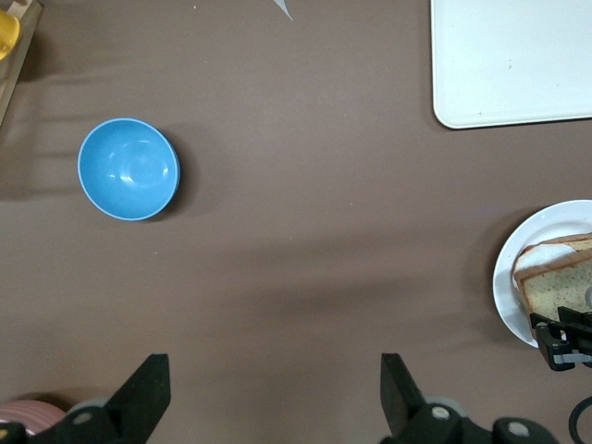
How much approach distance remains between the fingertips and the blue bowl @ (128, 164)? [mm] 358
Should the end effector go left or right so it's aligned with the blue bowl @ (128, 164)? left
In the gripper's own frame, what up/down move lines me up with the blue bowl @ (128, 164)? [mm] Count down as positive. -120
